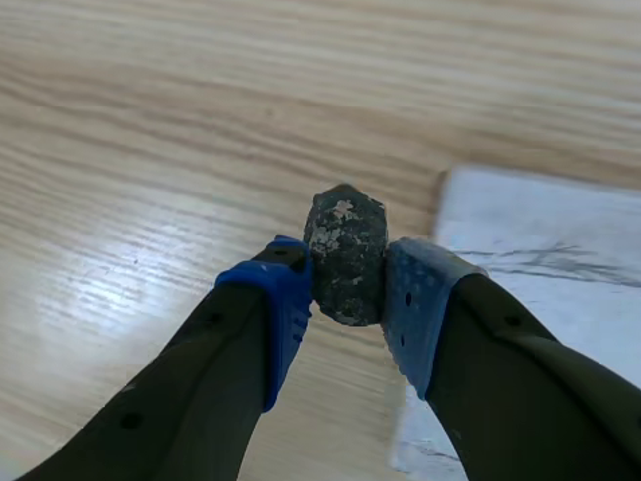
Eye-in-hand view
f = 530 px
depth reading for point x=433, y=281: 11.7 cm.
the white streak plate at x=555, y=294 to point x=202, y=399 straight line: 9.7 cm.
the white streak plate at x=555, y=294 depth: 13.8 cm.
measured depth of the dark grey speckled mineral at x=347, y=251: 13.8 cm.
